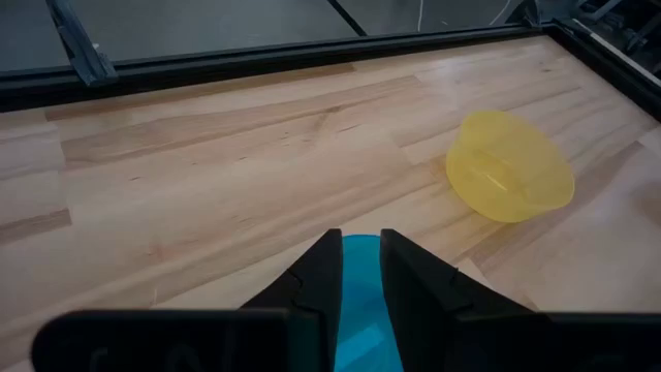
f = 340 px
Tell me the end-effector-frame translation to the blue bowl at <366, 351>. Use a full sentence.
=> Shift 11 mm to the right, 117 mm down and 71 mm forward.
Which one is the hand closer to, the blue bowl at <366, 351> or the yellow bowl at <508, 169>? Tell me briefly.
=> The blue bowl is the nearer one.
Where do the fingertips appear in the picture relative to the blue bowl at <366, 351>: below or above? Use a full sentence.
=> The fingertips appear above the blue bowl at <366, 351> in the picture.
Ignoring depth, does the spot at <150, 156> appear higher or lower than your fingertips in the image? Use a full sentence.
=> In the image, the spot at <150, 156> appears higher than the fingertips.
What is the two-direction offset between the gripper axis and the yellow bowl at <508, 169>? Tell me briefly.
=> You'd move 183 mm to the right and 50 mm down.
